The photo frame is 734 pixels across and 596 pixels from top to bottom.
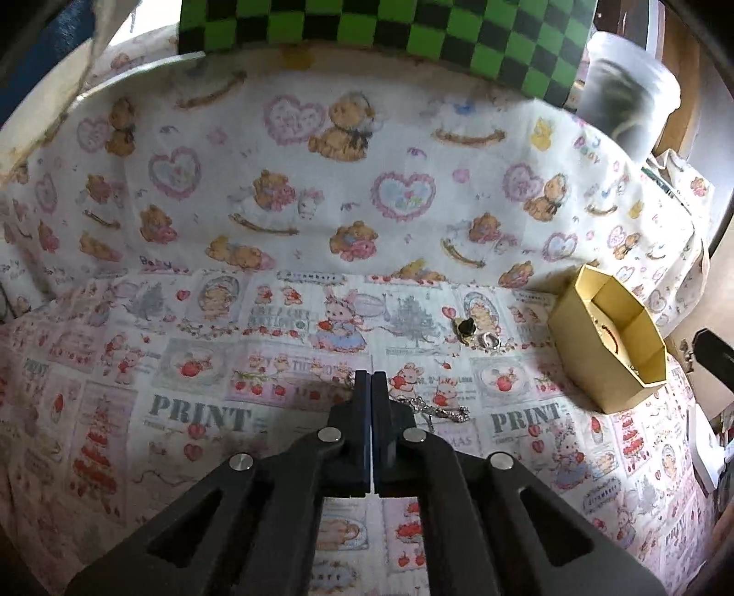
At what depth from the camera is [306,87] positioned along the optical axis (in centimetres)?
9.7

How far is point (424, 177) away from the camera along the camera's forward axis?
0.139 meters

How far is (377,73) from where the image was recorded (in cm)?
9.4

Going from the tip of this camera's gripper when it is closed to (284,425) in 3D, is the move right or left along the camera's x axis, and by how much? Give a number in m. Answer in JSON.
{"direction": "left", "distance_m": 0.035}

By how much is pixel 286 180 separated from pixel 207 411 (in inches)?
4.77

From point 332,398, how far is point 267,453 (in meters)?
0.041

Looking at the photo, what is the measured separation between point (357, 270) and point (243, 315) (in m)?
0.079

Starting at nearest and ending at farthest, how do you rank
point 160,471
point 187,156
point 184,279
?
1. point 160,471
2. point 187,156
3. point 184,279

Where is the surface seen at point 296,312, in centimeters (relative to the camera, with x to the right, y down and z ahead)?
(-3.9, 0.4, 15.7)

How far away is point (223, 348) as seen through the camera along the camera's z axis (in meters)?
0.134

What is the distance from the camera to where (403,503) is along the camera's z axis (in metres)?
0.100

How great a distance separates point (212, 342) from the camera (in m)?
0.135

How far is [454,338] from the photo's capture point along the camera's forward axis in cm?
16.7

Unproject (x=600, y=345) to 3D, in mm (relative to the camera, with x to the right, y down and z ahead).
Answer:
(149, 25, 131)

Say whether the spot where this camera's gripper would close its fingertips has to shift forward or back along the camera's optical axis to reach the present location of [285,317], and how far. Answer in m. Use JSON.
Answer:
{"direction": "forward", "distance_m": 0.023}

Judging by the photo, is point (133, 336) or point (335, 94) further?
point (133, 336)

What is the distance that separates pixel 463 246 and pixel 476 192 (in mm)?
42

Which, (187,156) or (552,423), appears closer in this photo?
(187,156)

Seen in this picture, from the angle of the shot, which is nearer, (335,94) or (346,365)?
(335,94)

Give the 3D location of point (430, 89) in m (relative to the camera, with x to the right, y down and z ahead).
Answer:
(0.031, -0.101, 0.100)

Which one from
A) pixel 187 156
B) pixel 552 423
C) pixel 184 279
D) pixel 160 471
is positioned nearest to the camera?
pixel 160 471

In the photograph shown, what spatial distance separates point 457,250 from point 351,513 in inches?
6.53

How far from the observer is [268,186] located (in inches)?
5.30

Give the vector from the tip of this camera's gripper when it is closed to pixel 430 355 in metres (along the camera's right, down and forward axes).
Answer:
(0.037, -0.007, 0.025)

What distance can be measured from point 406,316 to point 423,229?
0.055m

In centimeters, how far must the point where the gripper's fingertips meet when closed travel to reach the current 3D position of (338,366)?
1.8

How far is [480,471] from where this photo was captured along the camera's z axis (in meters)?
0.066
